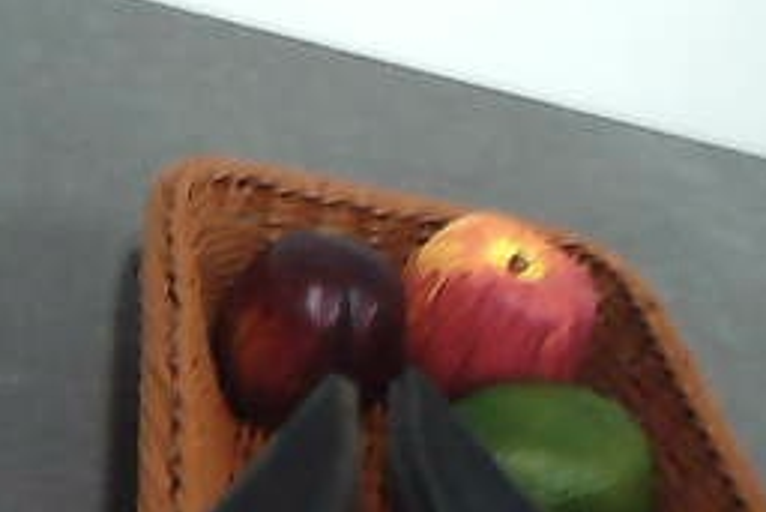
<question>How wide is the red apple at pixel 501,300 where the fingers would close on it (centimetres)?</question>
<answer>6.8 cm or so.</answer>
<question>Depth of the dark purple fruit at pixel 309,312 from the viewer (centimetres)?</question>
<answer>Approximately 43.2 cm.</answer>
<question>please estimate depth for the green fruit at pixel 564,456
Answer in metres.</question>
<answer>The green fruit at pixel 564,456 sits about 0.411 m away.</answer>
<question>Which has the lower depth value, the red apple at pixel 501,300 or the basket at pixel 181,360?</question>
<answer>The basket, by the look of it.</answer>
